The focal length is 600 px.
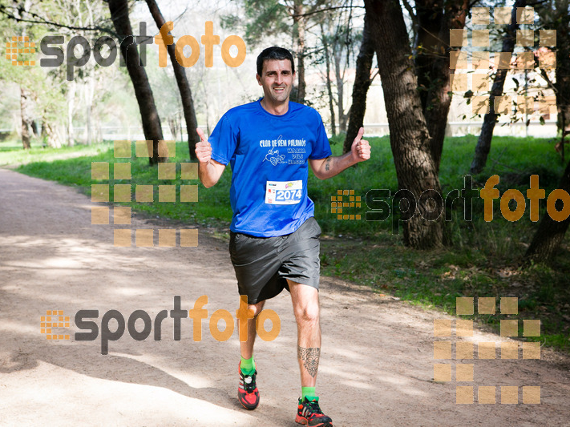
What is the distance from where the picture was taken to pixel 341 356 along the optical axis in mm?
5156

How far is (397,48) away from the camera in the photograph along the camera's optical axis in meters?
9.05

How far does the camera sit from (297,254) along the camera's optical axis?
379 centimetres

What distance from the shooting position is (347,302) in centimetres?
698

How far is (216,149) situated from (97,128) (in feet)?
180

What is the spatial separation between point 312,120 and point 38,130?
5745 cm

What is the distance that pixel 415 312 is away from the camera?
6652 millimetres

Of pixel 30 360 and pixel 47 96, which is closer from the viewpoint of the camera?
pixel 30 360

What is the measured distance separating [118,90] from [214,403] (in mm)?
80214

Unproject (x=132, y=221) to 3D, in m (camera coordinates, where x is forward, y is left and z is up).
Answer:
(12.09, 3.08, -0.16)

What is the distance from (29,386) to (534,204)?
9.88 m

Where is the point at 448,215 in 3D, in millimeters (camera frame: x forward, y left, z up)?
(10678, -2933, -43)

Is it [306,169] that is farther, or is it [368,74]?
[368,74]

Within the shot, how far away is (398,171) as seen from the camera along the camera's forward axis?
376 inches

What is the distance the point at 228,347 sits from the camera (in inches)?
210

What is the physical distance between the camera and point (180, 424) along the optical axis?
148 inches

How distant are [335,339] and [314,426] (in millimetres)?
2085

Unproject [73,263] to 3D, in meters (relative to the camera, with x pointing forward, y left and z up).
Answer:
(8.48, 3.00, -0.70)

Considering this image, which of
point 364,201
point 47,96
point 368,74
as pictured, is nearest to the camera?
point 364,201

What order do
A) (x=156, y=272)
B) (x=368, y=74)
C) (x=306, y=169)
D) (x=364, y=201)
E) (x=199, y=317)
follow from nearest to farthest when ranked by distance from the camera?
(x=306, y=169)
(x=199, y=317)
(x=156, y=272)
(x=364, y=201)
(x=368, y=74)

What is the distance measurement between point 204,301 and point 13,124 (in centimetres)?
6366

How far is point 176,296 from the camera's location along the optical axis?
692 centimetres
